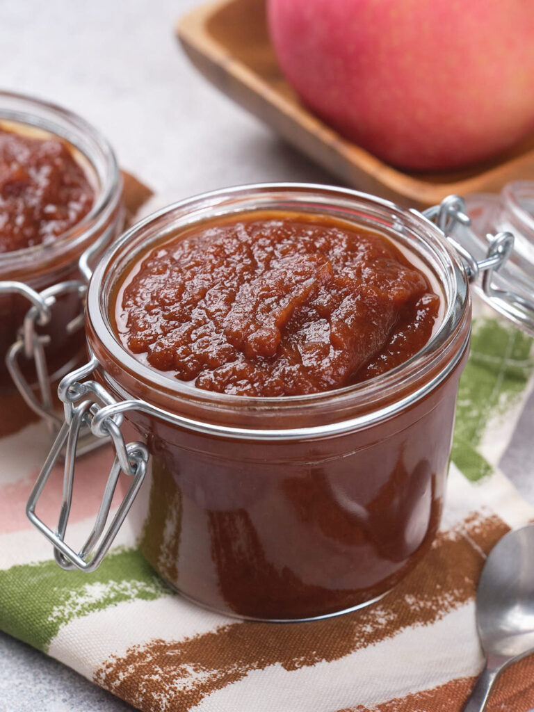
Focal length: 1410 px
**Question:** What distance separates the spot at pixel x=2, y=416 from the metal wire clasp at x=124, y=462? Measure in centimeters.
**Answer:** 10.9 cm

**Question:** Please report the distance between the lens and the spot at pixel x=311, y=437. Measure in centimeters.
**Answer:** 32.2 cm

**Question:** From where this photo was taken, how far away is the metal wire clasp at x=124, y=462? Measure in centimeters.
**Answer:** 33.1 cm

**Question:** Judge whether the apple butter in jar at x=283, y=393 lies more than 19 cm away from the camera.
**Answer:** Yes

